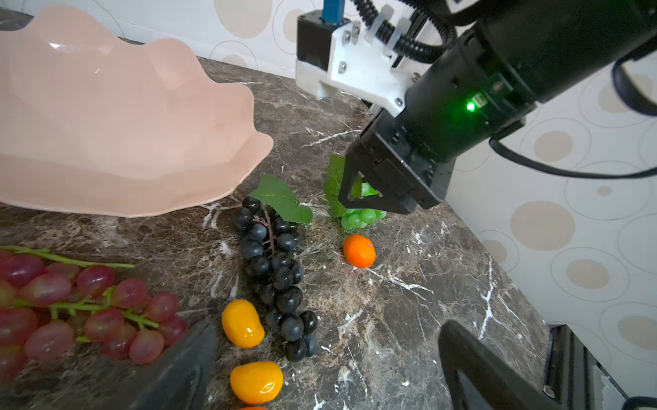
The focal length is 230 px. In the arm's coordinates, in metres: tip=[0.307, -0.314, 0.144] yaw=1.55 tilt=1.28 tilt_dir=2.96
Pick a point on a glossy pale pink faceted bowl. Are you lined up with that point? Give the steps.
Glossy pale pink faceted bowl: at (142, 117)
Going straight down, the gripper lands at: (247, 385)
Gap right in the picture ~ -0.174 m
Gap up in the picture ~ 0.225 m
Picture right, in the arm's axes = (cos(yaw), sin(yaw)) = (cos(1.55), sin(1.55)) = (0.021, 1.000)
Picture up, in the arm's axes = (-sin(yaw), cos(yaw)) = (-1.000, 0.021)
Move = gap right * picture right + gap up * picture up = -0.174 * (0.021, 1.000) + 0.225 * (-1.000, 0.021) = (-0.229, -0.169) m
New position = tip + move = (0.307, -0.314) + (-0.229, -0.169) = (0.078, -0.483) m
Distance to move = sqrt((-0.229)**2 + (-0.169)**2) = 0.285 m
Lined up (within 0.02 m)? 0.285 >= 0.02, so no
